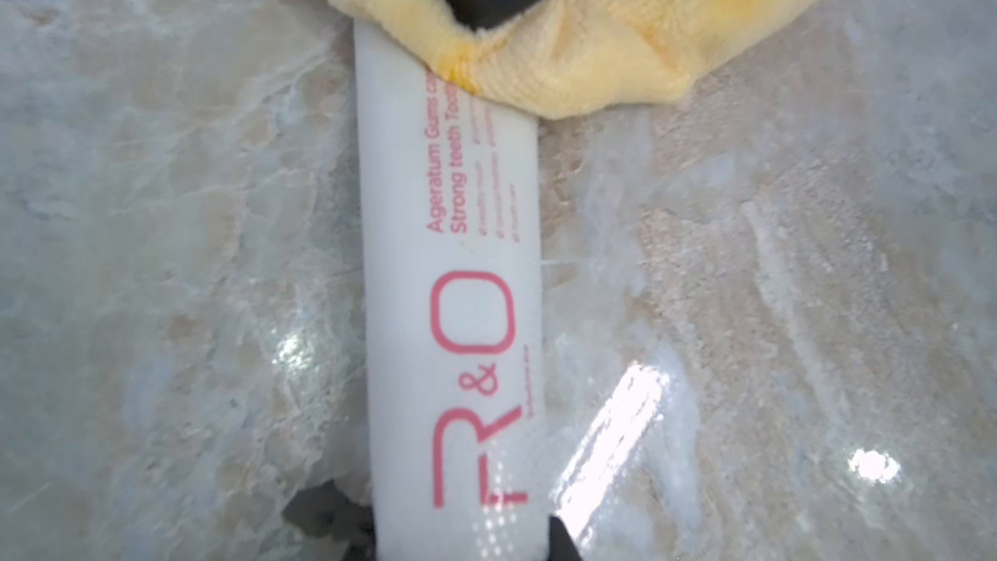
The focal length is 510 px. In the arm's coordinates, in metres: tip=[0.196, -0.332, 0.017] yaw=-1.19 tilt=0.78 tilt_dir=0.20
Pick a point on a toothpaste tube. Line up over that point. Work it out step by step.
Toothpaste tube: at (446, 274)
Where the gripper would land: (465, 531)
Error right in the image ≈ -0.007 m
Error up in the image ≈ 0.041 m
Image right, in the arm's axes = (cos(yaw), sin(yaw)) = (cos(-1.19), sin(-1.19)) = (0.372, -0.928)
Image up, in the arm's axes = (-sin(yaw), cos(yaw)) = (0.928, 0.372)
Move = error right × image right + error up × image up = -0.007 × (0.372, -0.928) + 0.041 × (0.928, 0.372) = (0.035, 0.022) m
New position = tip + move = (0.196, -0.332) + (0.035, 0.022) = (0.231, -0.310) m
Length of the move = √(0.035² + 0.022²) = 0.041 m
Lined up already (within 0.02 m)? 0.041 ≥ 0.02, so no
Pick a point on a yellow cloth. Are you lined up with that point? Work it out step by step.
Yellow cloth: at (612, 45)
Where the gripper would land: (465, 531)
Error right in the image ≈ 0.029 m
Error up in the image ≈ 0.092 m
Image right, in the arm's axes = (cos(yaw), sin(yaw)) = (cos(-1.19), sin(-1.19)) = (0.372, -0.928)
Image up, in the arm's axes = (-sin(yaw), cos(yaw)) = (0.928, 0.372)
Move = error right × image right + error up × image up = 0.029 × (0.372, -0.928) + 0.092 × (0.928, 0.372) = (0.096, 0.007) m
New position = tip + move = (0.196, -0.332) + (0.096, 0.007) = (0.292, -0.325) m
Length of the move = √(0.096² + 0.007²) = 0.096 m
Lined up (within 0.02 m)? 0.096 ≥ 0.02, so no
